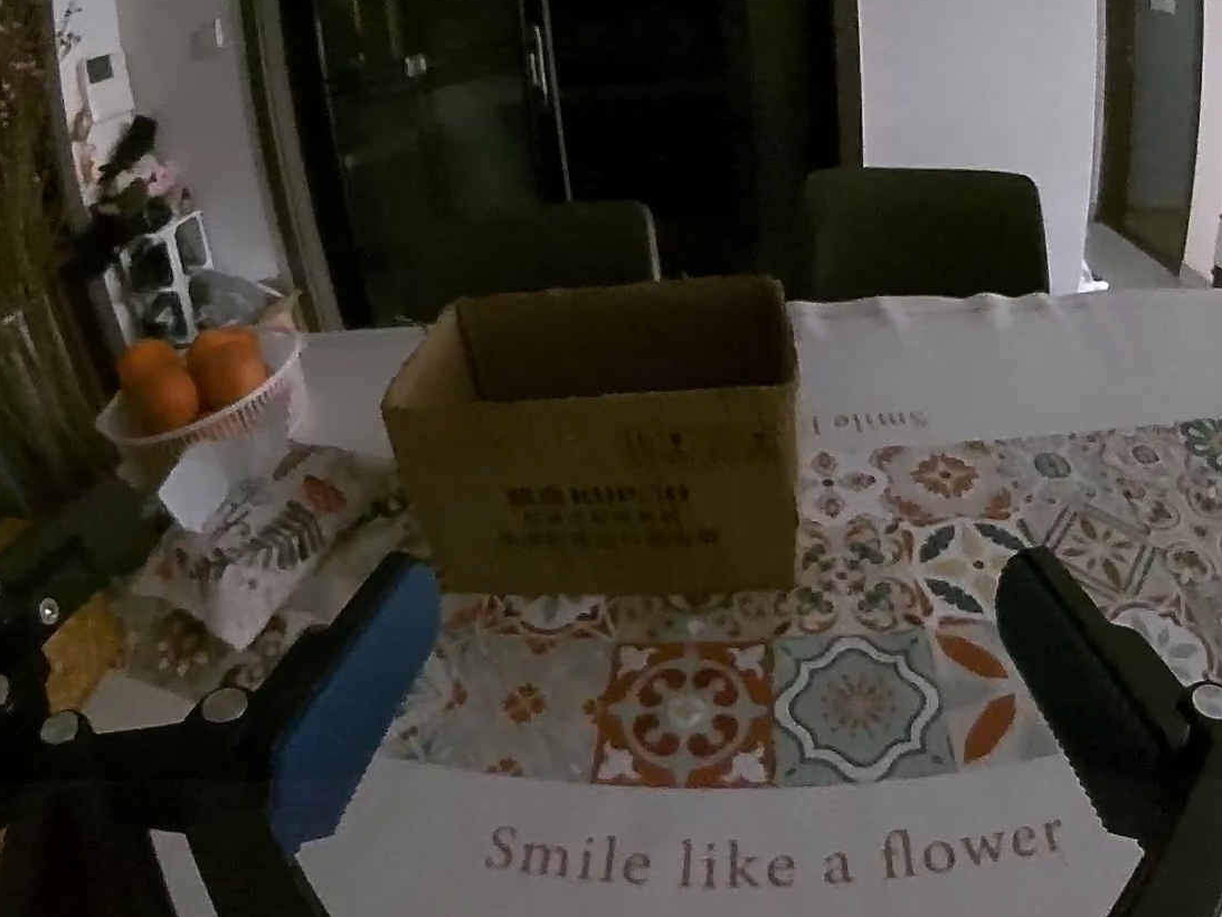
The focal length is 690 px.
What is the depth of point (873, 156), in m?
1.512
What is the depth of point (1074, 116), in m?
1.438
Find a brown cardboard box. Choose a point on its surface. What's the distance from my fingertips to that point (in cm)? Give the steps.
Where the fingertips would meet: at (721, 549), depth ≈ 12.9 cm
Brown cardboard box: at (607, 440), depth ≈ 35.5 cm
Ahead = object depth - fingertip depth = 35.5 - 12.9 = 22.6 cm
Right of the fingertips ≈ -5.7 cm
Down from the fingertips ≈ 0.5 cm
Distance = sqrt(ahead^2 + right^2 + down^2) = sqrt(22.6^2 + (-5.7)^2 + 0.5^2) = 23.3 cm
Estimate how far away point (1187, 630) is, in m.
0.328
